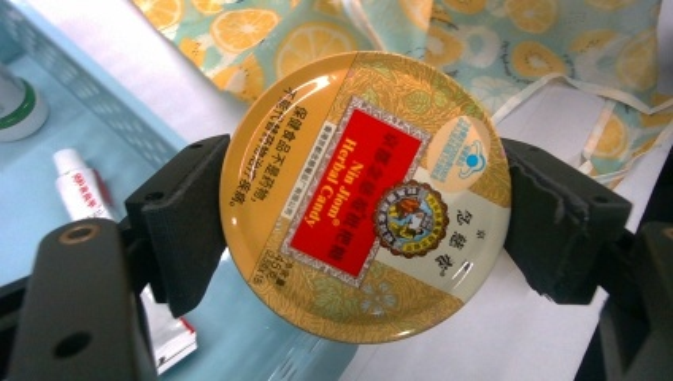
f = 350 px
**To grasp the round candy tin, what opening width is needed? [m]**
0.065 metres.

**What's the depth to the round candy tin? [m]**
0.077 metres.

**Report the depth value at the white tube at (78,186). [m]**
0.187 metres.

